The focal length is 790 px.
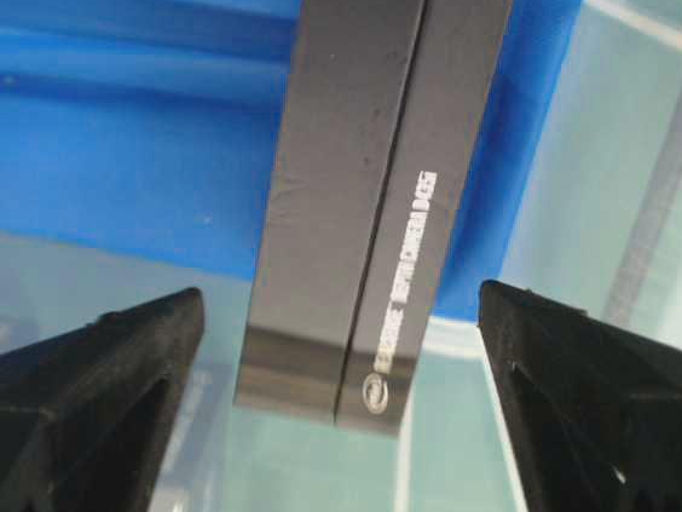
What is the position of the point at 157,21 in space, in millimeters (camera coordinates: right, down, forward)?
(-67, -85, 288)

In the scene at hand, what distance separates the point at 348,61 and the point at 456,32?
28 millimetres

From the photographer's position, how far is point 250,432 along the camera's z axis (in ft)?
1.244

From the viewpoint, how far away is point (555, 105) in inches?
10.92

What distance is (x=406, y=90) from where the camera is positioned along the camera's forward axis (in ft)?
0.666

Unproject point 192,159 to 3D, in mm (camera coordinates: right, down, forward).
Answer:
(-57, -37, 302)

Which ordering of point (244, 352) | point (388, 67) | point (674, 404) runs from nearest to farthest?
point (674, 404)
point (388, 67)
point (244, 352)

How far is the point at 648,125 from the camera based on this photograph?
0.212 m

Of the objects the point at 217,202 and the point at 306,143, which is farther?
the point at 217,202

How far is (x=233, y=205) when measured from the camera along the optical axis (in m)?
0.306

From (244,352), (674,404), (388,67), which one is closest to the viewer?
(674,404)

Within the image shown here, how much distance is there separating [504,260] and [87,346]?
0.703 feet

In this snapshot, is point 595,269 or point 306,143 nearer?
point 306,143

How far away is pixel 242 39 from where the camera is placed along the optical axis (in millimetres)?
287

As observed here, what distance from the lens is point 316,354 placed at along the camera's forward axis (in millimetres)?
229

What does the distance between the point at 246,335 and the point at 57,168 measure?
0.127 metres

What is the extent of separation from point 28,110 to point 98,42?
0.126 ft

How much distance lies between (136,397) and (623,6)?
187mm

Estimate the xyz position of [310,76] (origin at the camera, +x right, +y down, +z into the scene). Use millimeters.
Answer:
(-8, -46, 204)

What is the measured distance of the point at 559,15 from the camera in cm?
26.6

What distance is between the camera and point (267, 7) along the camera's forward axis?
28.1 cm

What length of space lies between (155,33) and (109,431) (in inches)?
8.07

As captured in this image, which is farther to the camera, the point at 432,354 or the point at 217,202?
the point at 432,354
